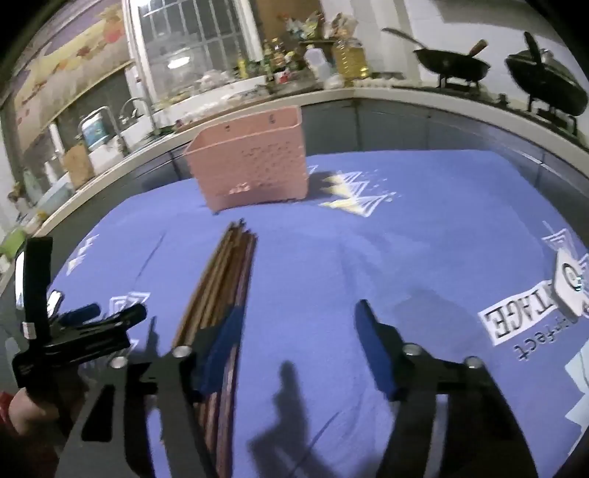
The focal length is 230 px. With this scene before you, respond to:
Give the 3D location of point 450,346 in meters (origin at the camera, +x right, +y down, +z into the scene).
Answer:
(0.112, 0.070, 0.127)

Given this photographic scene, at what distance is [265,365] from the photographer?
13.9 cm

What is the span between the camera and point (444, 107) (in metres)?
0.435

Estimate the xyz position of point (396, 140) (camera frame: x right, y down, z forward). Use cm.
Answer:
(34.1, -38.2, 66.1)

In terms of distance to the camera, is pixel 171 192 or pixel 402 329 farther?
pixel 171 192

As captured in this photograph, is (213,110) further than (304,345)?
Yes

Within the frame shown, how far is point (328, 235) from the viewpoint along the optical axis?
23.1 centimetres

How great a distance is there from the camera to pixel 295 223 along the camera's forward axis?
25.0 cm

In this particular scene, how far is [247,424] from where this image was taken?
108mm

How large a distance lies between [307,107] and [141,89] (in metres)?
0.999

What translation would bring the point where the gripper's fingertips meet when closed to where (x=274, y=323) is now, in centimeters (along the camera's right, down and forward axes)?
(-1.8, 1.7, 3.4)

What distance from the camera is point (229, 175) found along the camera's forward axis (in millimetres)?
242

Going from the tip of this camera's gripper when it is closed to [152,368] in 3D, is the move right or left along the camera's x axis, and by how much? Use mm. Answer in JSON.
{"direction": "left", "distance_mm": 54}

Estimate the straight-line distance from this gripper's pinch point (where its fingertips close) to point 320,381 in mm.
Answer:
48

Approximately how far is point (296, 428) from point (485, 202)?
37.9 centimetres

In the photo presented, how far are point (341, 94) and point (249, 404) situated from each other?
0.981 m

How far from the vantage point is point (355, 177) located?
13.40 inches

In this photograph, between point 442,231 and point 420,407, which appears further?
point 442,231

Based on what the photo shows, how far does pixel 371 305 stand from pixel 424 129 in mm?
648

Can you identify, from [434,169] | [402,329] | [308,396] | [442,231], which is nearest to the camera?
[308,396]

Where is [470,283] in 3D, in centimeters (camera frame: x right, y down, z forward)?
(16.0, 3.0, 16.4)

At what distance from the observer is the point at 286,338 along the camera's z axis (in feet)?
0.503

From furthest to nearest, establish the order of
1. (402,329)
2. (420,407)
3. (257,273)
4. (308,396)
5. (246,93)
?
(246,93) > (257,273) > (402,329) > (308,396) > (420,407)

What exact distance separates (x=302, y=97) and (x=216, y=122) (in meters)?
0.328

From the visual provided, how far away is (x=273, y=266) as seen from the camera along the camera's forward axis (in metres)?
0.205

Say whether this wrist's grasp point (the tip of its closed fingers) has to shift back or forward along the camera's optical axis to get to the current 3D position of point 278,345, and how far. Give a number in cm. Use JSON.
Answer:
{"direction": "forward", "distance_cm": 2.0}

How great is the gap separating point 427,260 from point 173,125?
0.830 metres
